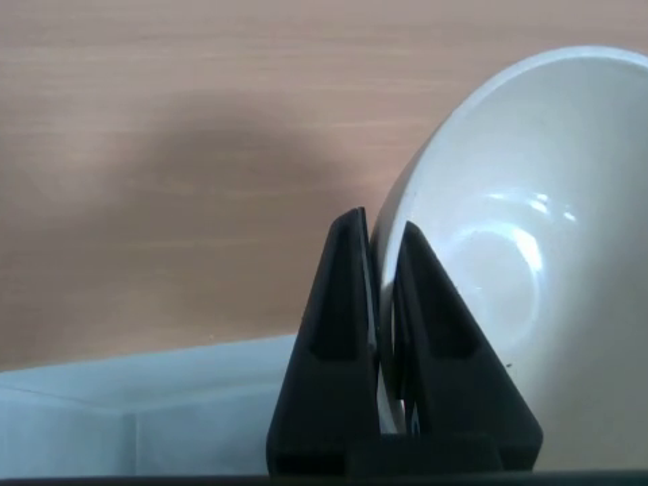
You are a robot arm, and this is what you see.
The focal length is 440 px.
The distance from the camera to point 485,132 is 131 mm.
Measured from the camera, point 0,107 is 275 mm away.
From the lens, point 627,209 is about 141 mm away.
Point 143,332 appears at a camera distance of 227 mm.
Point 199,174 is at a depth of 272 mm.
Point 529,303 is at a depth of 156 mm.
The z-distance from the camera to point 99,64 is 301 mm.
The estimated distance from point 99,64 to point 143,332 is 190 mm.
